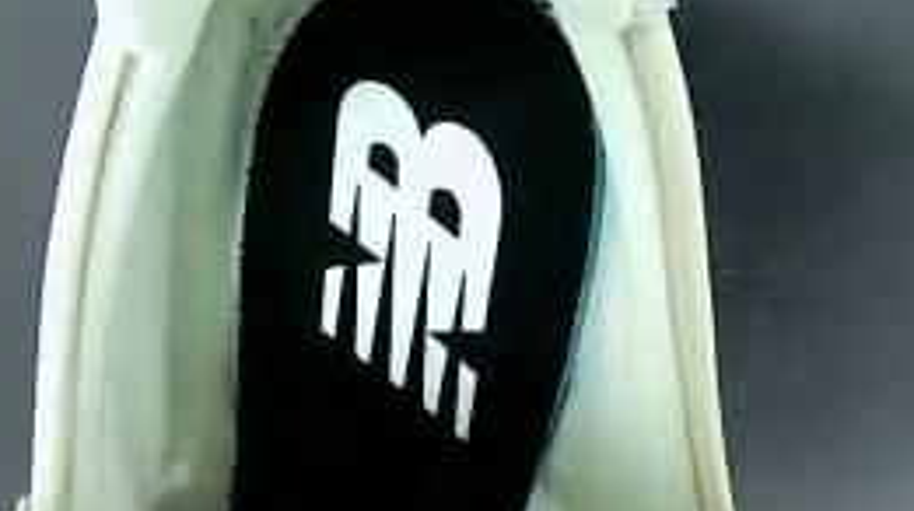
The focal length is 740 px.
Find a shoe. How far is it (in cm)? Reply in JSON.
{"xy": [376, 313], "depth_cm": 12.3}
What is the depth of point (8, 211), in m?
0.157
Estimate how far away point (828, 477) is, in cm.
18.4
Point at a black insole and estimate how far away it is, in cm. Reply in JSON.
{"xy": [421, 173], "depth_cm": 11.6}
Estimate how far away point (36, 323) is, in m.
0.164
